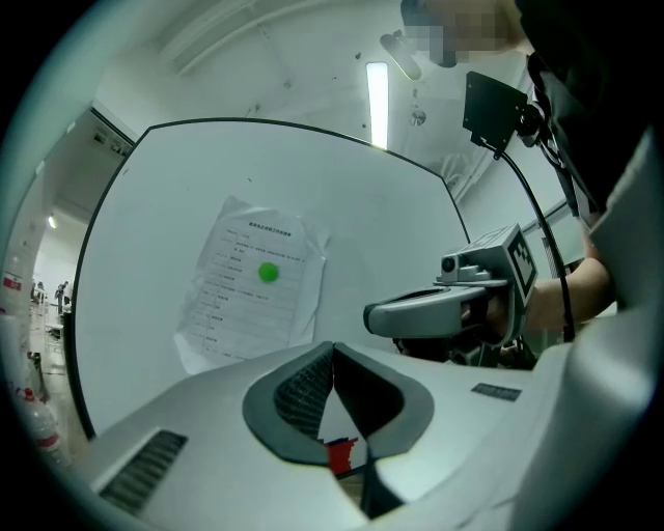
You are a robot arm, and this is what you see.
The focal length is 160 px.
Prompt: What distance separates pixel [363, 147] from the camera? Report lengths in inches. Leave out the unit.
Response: 18.0

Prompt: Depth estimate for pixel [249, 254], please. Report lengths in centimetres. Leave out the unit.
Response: 24.0

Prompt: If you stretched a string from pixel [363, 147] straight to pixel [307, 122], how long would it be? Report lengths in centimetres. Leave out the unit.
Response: 249.3

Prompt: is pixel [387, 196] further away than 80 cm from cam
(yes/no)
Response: No.

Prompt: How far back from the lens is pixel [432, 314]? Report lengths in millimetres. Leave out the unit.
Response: 108

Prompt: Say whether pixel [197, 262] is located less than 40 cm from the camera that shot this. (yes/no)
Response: Yes.

